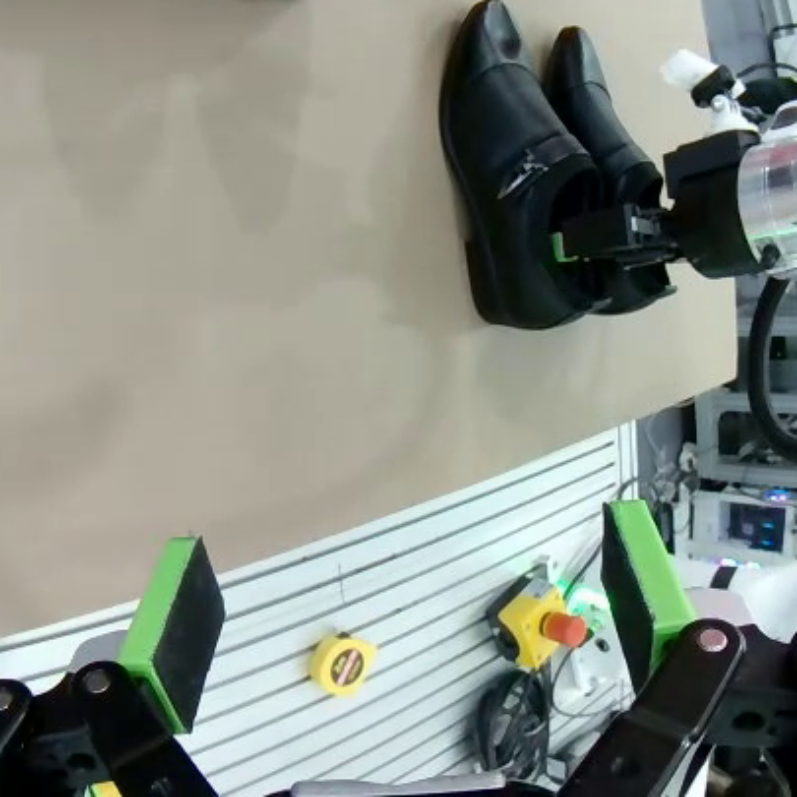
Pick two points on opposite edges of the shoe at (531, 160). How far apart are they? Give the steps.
Actual span ≈ 10.2 cm
Endpoints: (455, 176), (584, 150)
Span in the image = √((584 - 455)² + (176 - 150)²) = 132 px
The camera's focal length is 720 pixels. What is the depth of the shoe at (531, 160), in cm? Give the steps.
Distance from the camera = focal length · actual span / span in the image = 720 · 10.2 / 132 = 55.6 cm
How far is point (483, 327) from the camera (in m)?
0.582
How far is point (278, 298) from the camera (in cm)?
45.5
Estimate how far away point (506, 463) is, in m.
0.605
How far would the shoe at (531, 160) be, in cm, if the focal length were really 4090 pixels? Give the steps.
Distance from the camera = focal length · actual span / span in the image = 4090 · 10.2 / 132 = 316.0 cm
